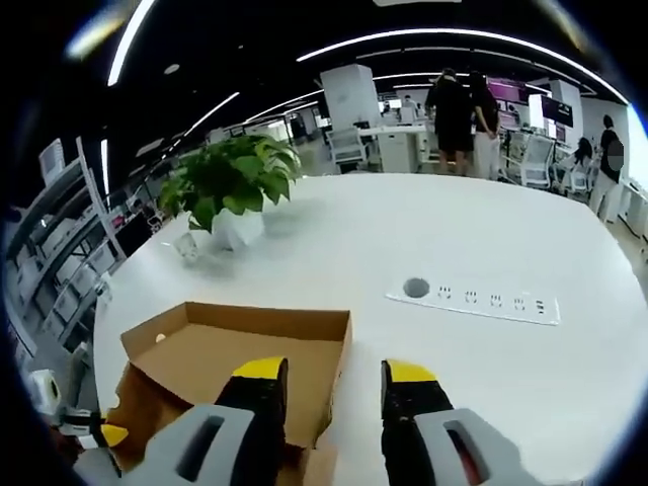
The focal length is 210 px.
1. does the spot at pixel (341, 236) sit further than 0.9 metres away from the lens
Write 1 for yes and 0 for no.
0
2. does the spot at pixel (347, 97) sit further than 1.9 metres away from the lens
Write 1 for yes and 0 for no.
1
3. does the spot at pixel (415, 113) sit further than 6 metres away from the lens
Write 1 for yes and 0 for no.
0
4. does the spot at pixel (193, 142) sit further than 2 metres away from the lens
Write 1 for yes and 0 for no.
1
